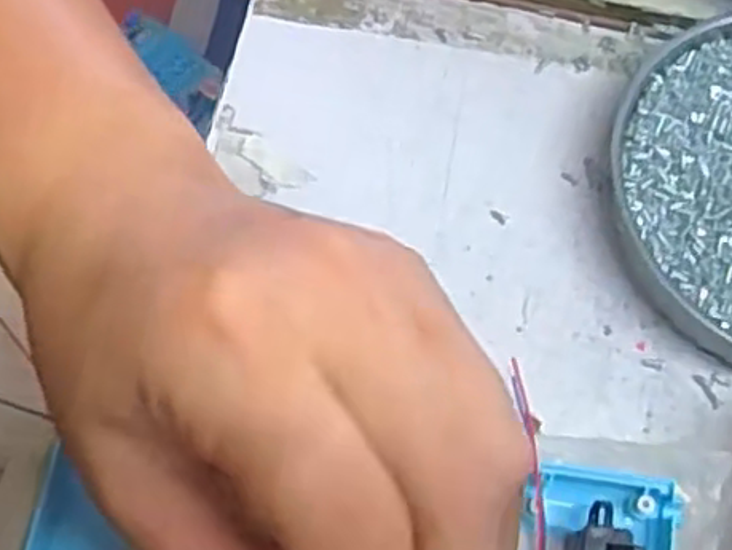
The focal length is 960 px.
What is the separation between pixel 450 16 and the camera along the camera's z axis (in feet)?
1.21

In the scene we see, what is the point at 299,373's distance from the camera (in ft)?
0.53

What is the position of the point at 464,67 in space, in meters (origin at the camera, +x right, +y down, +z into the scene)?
(0.037, -0.078, 0.361)

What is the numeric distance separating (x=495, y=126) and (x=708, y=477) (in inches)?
5.90

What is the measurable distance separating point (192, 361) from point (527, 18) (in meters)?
0.25

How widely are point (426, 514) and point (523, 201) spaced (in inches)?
7.38

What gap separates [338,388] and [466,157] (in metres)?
0.19

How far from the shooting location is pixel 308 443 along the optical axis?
159 mm

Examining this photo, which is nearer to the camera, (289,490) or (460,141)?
(289,490)

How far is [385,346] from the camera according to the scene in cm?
17.4

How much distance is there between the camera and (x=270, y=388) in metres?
0.16

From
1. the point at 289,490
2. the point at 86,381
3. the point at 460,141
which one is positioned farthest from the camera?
the point at 460,141

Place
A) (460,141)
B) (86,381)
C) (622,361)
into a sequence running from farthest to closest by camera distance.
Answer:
(460,141)
(622,361)
(86,381)

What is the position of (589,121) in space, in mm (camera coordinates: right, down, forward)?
(82, -57, 351)

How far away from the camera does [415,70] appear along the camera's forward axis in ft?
1.18

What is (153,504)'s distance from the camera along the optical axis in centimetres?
18.8

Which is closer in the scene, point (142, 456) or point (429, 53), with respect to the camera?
point (142, 456)

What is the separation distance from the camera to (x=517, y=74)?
359 millimetres

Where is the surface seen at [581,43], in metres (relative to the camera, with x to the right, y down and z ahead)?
(0.083, -0.089, 0.365)

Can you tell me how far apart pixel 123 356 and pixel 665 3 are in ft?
0.88

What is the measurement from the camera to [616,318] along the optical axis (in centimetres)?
31.8

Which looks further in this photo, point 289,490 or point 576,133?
point 576,133

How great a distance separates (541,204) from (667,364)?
0.07 meters
